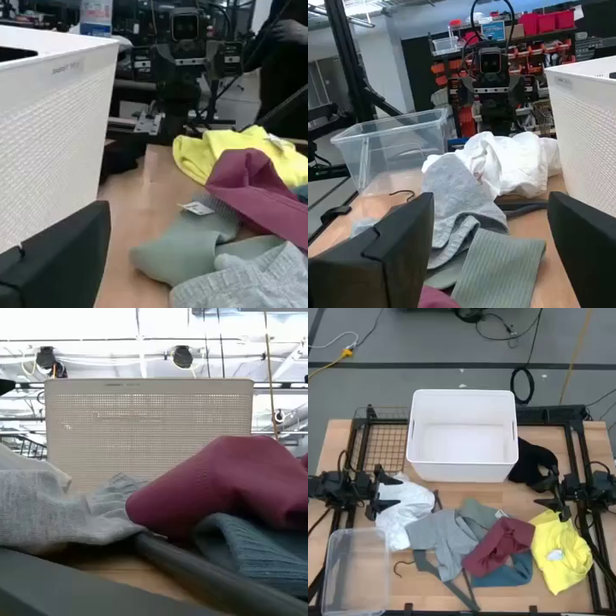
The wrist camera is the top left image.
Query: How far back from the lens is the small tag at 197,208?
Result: 48.7 cm
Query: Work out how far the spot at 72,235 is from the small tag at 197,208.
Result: 41.7 cm
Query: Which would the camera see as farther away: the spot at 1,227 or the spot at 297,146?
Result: the spot at 297,146
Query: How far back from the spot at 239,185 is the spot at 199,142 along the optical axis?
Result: 17.3 cm
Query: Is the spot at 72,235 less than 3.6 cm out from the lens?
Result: nope
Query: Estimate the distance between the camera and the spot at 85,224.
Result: 8.8 cm
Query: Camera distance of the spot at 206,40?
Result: 58.3 cm
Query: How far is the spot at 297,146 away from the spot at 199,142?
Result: 28.1 cm
